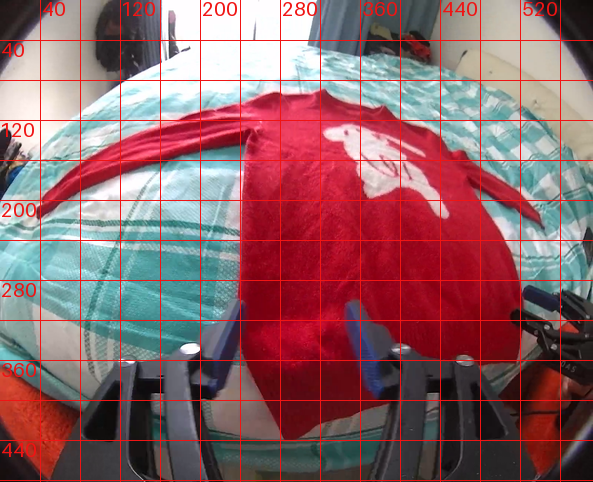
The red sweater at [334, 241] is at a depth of 16.5 cm.
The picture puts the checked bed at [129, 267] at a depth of 13.6 cm.
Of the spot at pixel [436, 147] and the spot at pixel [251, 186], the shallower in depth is the spot at pixel [251, 186].
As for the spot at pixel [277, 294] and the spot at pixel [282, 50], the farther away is the spot at pixel [282, 50].
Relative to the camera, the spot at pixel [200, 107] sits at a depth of 31.7 cm.
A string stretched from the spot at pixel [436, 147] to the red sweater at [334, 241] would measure 37.0 cm.
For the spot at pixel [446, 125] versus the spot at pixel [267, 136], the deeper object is the spot at pixel [446, 125].
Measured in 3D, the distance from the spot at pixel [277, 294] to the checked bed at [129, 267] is 11.1 cm.
